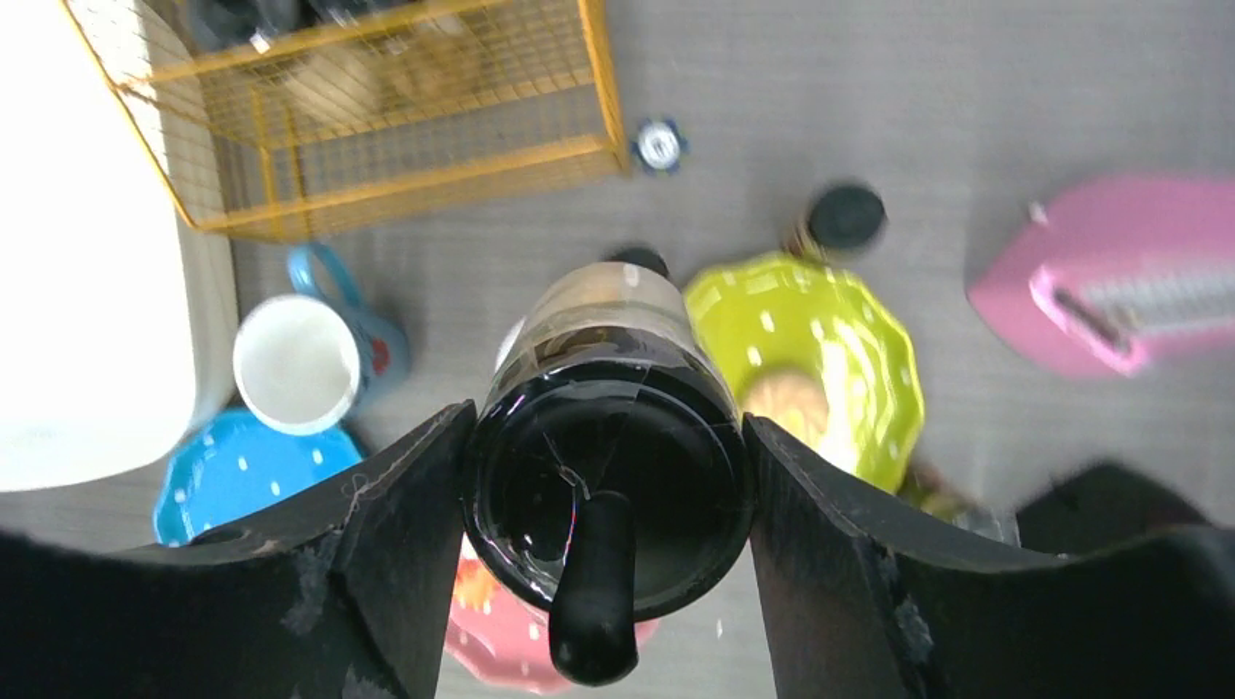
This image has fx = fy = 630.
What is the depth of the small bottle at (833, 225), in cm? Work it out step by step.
Actual span ≈ 3.6 cm
Opposite edges: (812, 204), (859, 251)
Span in pixels = √((859 - 812)² + (251 - 204)²) = 66 px
Distance = focal length · actual span / span in pixels = 630 · 3.6 / 66 = 34.4 cm
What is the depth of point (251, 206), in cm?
48.8
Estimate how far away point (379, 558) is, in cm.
8.7
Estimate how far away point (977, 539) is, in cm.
7.4
